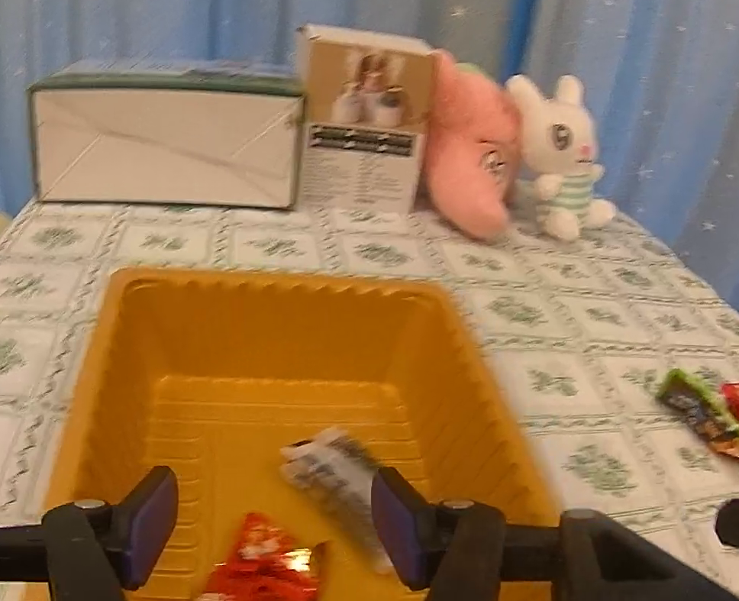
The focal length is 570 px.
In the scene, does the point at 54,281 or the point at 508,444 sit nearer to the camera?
the point at 508,444

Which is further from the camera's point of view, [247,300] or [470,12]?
[470,12]

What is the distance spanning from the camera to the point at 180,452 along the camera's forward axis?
294 mm

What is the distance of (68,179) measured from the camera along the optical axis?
50.7 centimetres

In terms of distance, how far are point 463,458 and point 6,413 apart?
265 mm

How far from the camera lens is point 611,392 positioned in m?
0.418

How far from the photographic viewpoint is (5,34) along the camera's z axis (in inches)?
30.80

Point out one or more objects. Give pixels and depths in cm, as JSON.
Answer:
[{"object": "red wrapper", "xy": [258, 568], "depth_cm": 22.8}, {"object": "white box", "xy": [166, 144], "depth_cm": 51.8}, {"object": "orange tray", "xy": [277, 316], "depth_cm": 34.7}, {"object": "pink plush", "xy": [472, 152], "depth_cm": 61.4}, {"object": "brown box", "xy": [365, 117], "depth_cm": 56.7}, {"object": "white rabbit plush", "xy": [559, 156], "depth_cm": 60.4}]

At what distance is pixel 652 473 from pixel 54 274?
1.564 ft

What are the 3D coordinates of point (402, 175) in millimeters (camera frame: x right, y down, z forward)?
(38, -135, 609)

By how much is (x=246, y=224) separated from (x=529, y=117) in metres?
0.335

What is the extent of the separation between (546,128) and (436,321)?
35.4 centimetres

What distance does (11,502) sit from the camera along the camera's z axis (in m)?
0.235

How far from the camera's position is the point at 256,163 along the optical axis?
0.549 metres

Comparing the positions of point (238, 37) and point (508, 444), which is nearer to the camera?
point (508, 444)

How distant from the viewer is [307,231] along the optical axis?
54.9cm

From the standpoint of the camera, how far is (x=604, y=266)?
61.6cm

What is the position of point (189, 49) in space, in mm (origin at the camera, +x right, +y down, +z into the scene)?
(-271, -406, 815)
